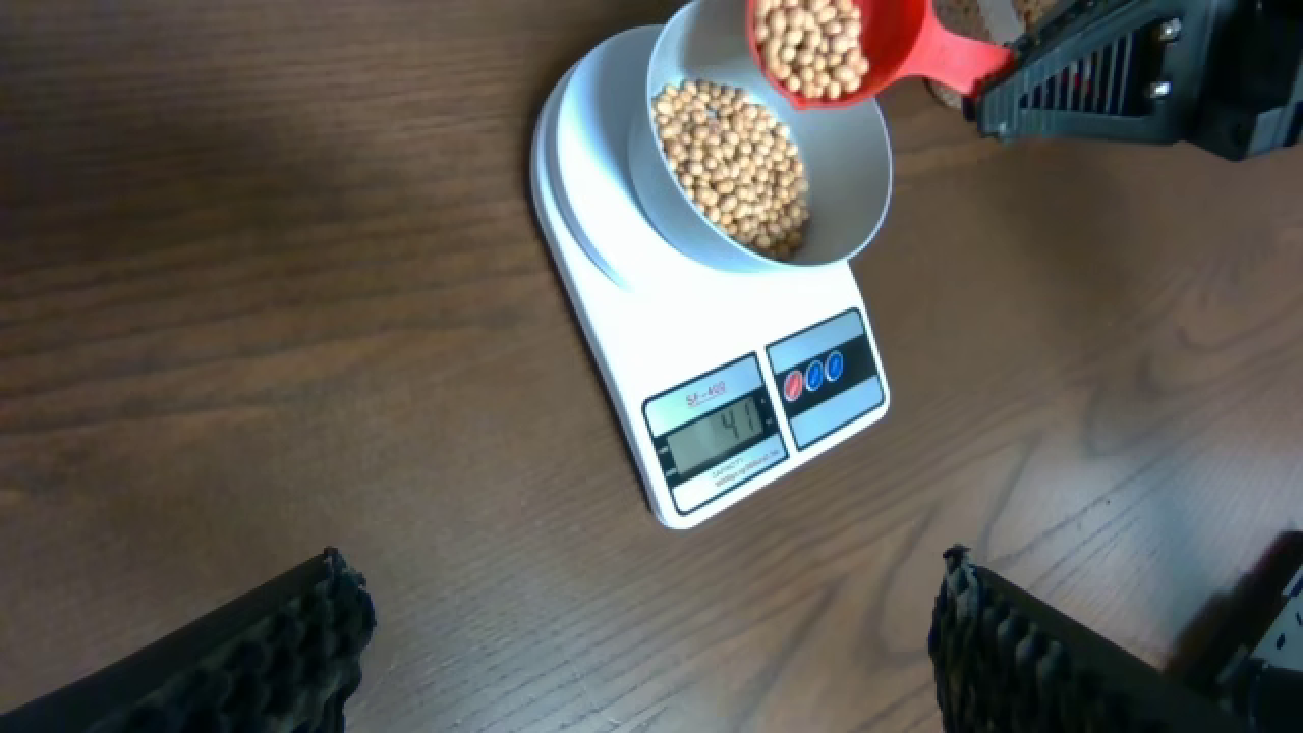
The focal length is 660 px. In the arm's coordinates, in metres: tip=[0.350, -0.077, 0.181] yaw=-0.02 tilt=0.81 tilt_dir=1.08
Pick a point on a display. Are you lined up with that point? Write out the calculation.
Display: at (729, 426)
Where the gripper would land, going straight down: (443, 555)
Error right in the image ≈ 0.123 m
Error up in the image ≈ 0.059 m
Image right, in the arm's axes = (cos(yaw), sin(yaw)) = (cos(-0.02), sin(-0.02)) = (1.000, -0.020)
Image up, in the arm's axes = (-sin(yaw), cos(yaw)) = (0.020, 1.000)
Move = error right × image right + error up × image up = 0.123 × (1.000, -0.020) + 0.059 × (0.020, 1.000) = (0.124, 0.057) m
Target = tip + move = (0.350, -0.077) + (0.124, 0.057) = (0.474, -0.020) m
Distance to move = √(0.124² + 0.057²) = 0.136 m
Lined up (within 0.02 m)? 0.136 ≥ 0.02, so no
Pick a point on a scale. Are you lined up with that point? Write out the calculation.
Scale: at (740, 365)
Where the gripper would land, going straight down: (443, 555)
Error right in the image ≈ 0.126 m
Error up in the image ≈ 0.089 m
Image right, in the arm's axes = (cos(yaw), sin(yaw)) = (cos(-0.02), sin(-0.02)) = (1.000, -0.020)
Image up, in the arm's axes = (-sin(yaw), cos(yaw)) = (0.020, 1.000)
Move = error right × image right + error up × image up = 0.126 × (1.000, -0.020) + 0.089 × (0.020, 1.000) = (0.128, 0.086) m
Target = tip + move = (0.350, -0.077) + (0.128, 0.086) = (0.478, 0.009) m
Distance to move = √(0.128² + 0.086²) = 0.154 m
Lined up (within 0.02 m)? 0.154 ≥ 0.02, so no
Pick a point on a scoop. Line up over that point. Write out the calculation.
Scoop: at (911, 47)
Where the gripper would land, going straight down: (443, 555)
Error right in the image ≈ 0.125 m
Error up in the image ≈ 0.181 m
Image right, in the arm's axes = (cos(yaw), sin(yaw)) = (cos(-0.02), sin(-0.02)) = (1.000, -0.020)
Image up, in the arm's axes = (-sin(yaw), cos(yaw)) = (0.020, 1.000)
Move = error right × image right + error up × image up = 0.125 × (1.000, -0.020) + 0.181 × (0.020, 1.000) = (0.129, 0.178) m
Target = tip + move = (0.350, -0.077) + (0.129, 0.178) = (0.479, 0.101) m
Distance to move = √(0.129² + 0.178²) = 0.220 m
Lined up before moving (within 0.02 m)? 0.220 ≥ 0.02, so no
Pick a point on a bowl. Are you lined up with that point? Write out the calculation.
Bowl: at (703, 49)
Where the gripper would land, going straight down: (443, 555)
Error right in the image ≈ 0.083 m
Error up in the image ≈ 0.220 m
Image right, in the arm's axes = (cos(yaw), sin(yaw)) = (cos(-0.02), sin(-0.02)) = (1.000, -0.020)
Image up, in the arm's axes = (-sin(yaw), cos(yaw)) = (0.020, 1.000)
Move = error right × image right + error up × image up = 0.083 × (1.000, -0.020) + 0.220 × (0.020, 1.000) = (0.087, 0.218) m
Target = tip + move = (0.350, -0.077) + (0.087, 0.218) = (0.437, 0.141) m
Distance to move = √(0.087² + 0.218²) = 0.235 m
Lined up (within 0.02 m)? 0.235 ≥ 0.02, so no
